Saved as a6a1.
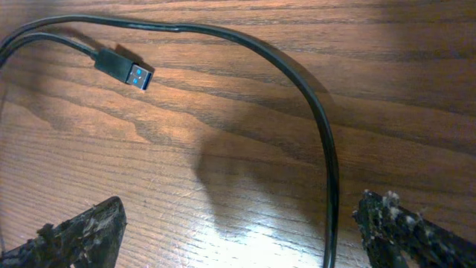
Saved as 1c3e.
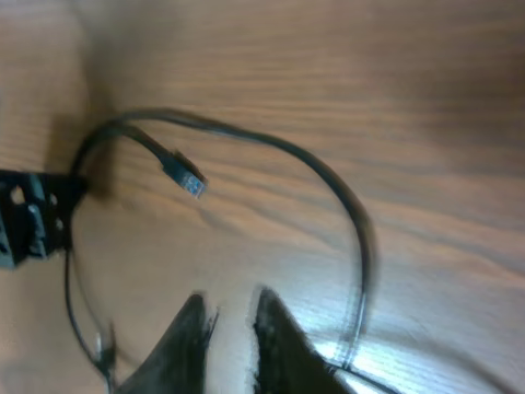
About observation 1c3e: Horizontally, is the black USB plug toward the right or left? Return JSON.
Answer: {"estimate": "left"}
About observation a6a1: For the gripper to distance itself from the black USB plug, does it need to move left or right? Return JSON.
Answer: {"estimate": "right"}
